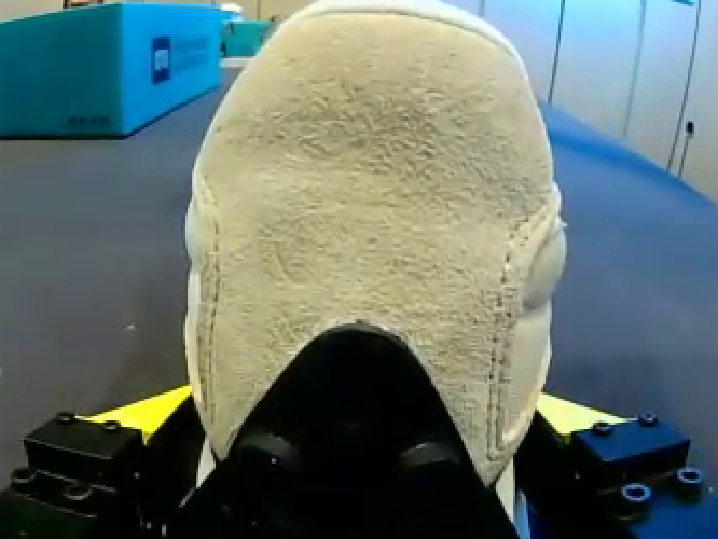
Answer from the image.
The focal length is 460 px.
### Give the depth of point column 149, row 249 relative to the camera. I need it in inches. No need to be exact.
Roughly 9 in

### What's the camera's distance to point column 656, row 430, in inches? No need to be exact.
Roughly 3 in

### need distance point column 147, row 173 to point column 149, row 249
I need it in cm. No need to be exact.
Roughly 13 cm

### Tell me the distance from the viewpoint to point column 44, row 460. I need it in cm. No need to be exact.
Roughly 6 cm

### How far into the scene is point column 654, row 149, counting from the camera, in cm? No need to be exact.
Roughly 202 cm

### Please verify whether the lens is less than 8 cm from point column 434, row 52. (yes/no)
Yes

